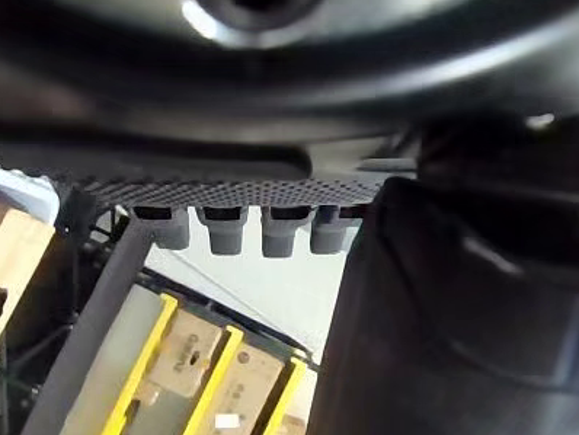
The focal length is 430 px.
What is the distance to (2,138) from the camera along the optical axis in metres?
0.055

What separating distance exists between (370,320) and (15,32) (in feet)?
0.172

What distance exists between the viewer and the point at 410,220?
0.185 feet

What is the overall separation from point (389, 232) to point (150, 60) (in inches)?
1.37

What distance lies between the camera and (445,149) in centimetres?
5.6

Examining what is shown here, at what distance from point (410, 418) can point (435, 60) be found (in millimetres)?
41

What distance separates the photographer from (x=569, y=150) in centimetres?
5.5

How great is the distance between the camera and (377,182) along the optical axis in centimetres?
7.0

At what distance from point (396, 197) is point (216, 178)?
0.087ft

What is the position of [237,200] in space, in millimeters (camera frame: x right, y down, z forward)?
(-10, -3, 85)

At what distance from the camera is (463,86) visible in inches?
1.96

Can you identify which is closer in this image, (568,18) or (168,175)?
(568,18)

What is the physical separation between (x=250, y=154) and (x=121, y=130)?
0.053ft

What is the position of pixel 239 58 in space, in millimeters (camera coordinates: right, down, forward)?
(-5, -16, 49)

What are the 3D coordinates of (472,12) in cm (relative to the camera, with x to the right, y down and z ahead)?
(1.7, -1.9, 4.6)

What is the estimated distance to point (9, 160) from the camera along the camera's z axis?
2.37 inches

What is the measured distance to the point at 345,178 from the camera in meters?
0.068

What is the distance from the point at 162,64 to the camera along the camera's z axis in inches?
1.91
